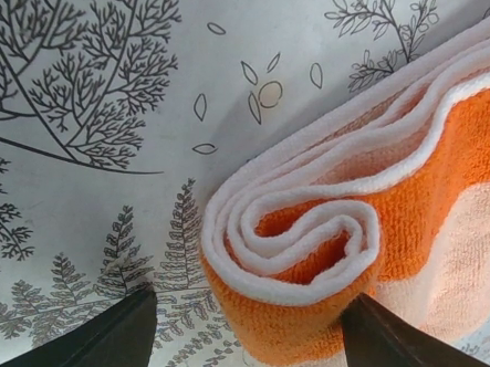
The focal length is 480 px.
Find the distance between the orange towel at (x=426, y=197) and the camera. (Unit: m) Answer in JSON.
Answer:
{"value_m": 0.138}
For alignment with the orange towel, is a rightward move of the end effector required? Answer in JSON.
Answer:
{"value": true}
